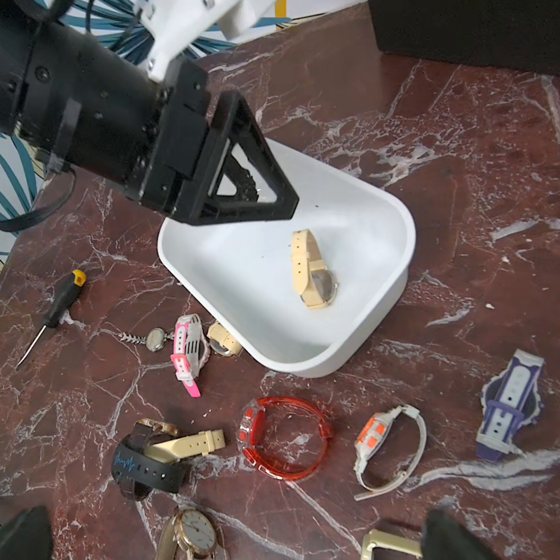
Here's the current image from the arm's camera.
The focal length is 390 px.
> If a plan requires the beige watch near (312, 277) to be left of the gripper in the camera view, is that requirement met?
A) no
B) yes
A)
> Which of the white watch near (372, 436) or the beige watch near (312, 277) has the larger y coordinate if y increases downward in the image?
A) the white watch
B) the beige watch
A)
